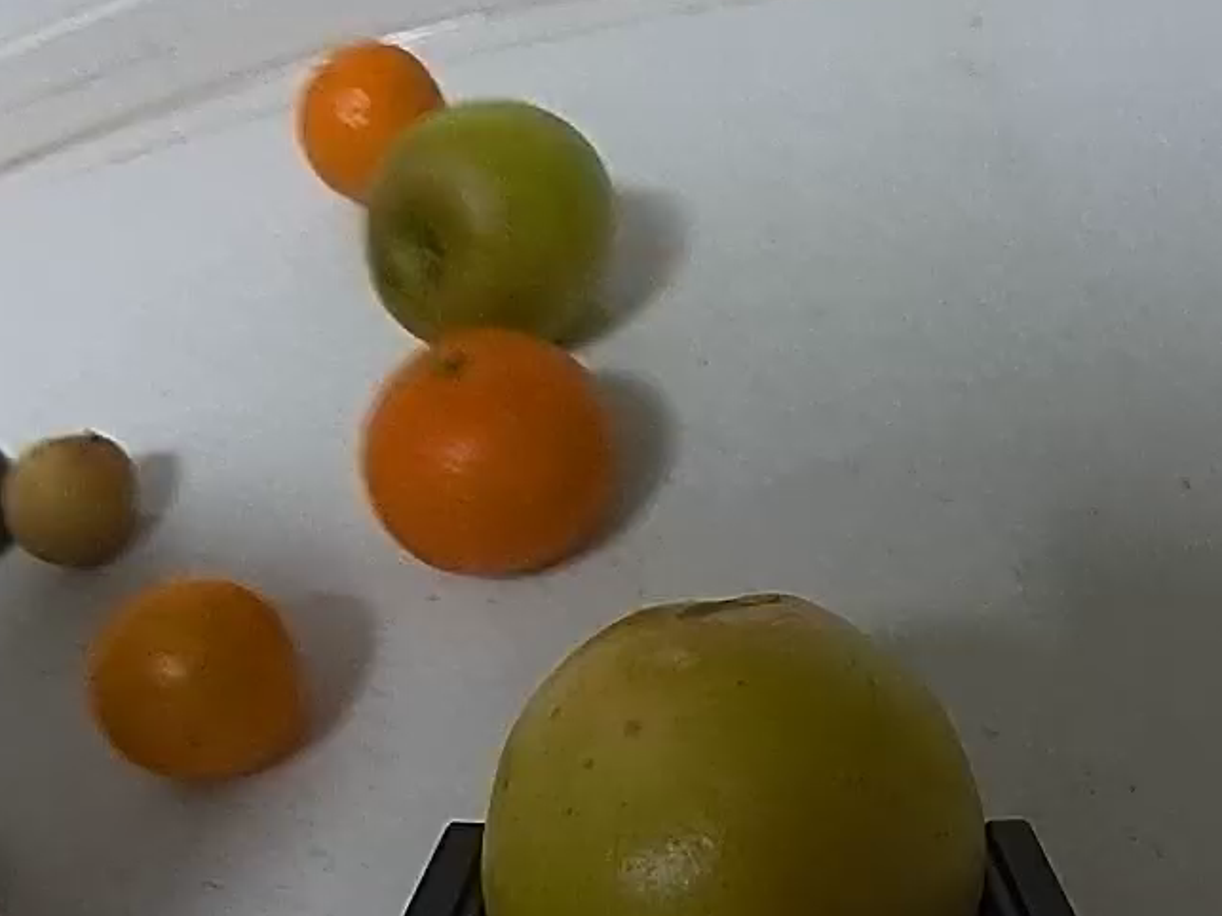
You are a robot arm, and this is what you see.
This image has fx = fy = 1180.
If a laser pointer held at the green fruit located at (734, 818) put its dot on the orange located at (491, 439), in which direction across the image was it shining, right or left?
Left
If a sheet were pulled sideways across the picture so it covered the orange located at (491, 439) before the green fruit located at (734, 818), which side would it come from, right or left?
Left
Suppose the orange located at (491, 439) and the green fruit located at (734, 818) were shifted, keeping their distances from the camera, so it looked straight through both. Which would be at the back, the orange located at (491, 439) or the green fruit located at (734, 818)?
The orange
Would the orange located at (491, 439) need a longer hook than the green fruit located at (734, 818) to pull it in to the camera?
Yes
